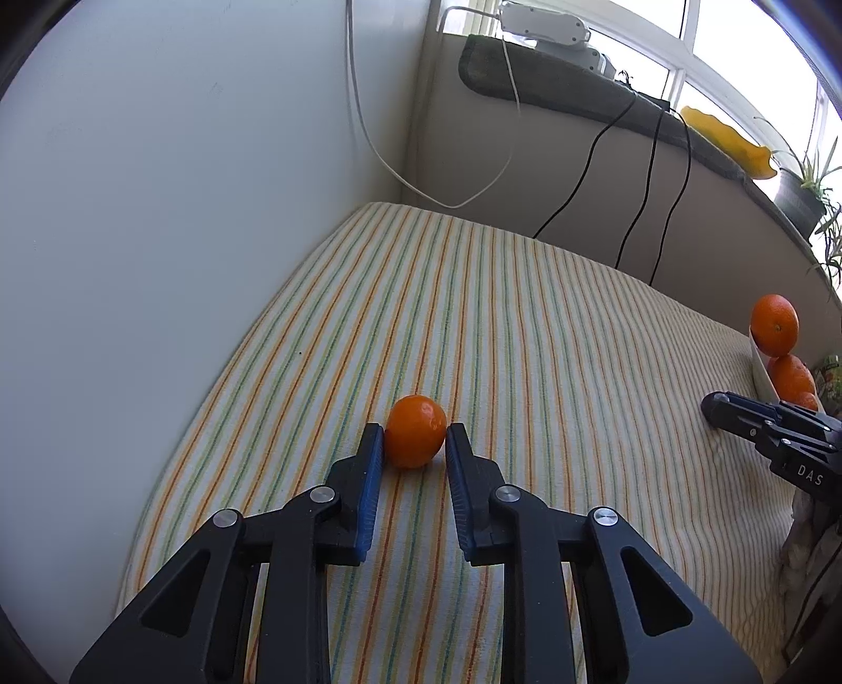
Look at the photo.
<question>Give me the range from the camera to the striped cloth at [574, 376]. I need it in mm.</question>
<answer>around 163 millimetres</answer>
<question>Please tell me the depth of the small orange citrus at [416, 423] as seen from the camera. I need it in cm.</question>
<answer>around 10.9 centimetres</answer>
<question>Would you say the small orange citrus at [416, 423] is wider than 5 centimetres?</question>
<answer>no</answer>
